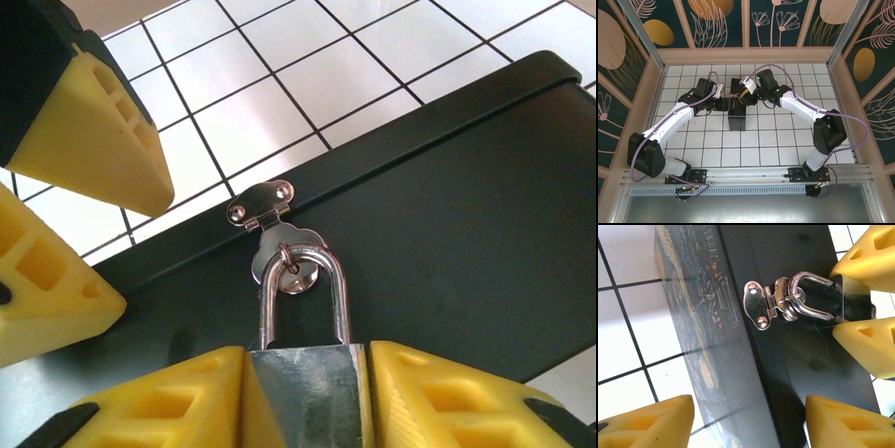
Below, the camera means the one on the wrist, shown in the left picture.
Are the gripper fingertips closer than 3cm to the small silver padlock at (306,392)?
A. Yes B. No
Answer:
A. Yes
